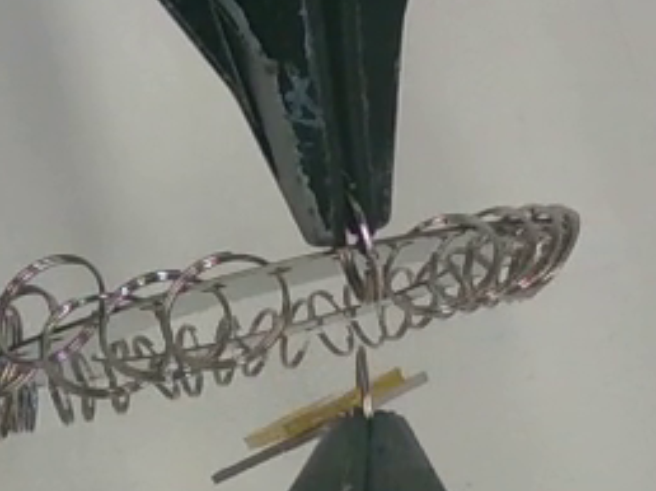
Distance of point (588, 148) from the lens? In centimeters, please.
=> 56.3 cm.
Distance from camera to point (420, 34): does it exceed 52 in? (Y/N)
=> N
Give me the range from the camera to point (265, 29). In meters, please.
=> The camera is 0.135 m from point (265, 29).
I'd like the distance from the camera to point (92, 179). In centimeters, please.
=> That's 47.1 cm.
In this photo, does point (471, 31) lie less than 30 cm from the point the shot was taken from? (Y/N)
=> N
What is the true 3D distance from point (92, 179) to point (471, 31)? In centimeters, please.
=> 22.5 cm or so.
